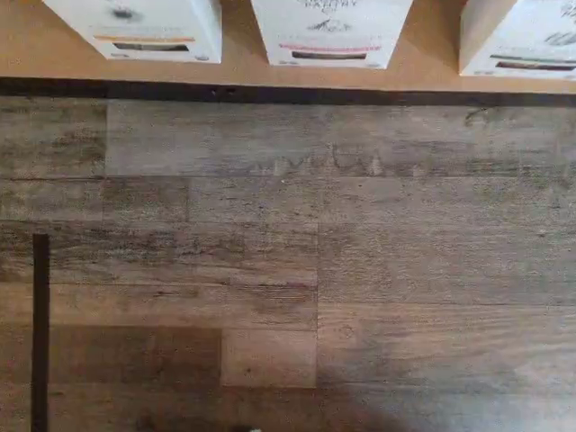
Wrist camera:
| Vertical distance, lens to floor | 61.5 cm. |
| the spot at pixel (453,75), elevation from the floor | 6.8 cm. |
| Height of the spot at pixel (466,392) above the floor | 0.0 cm. |
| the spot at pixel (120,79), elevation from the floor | 7.0 cm. |
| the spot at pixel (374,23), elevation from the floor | 18.6 cm. |
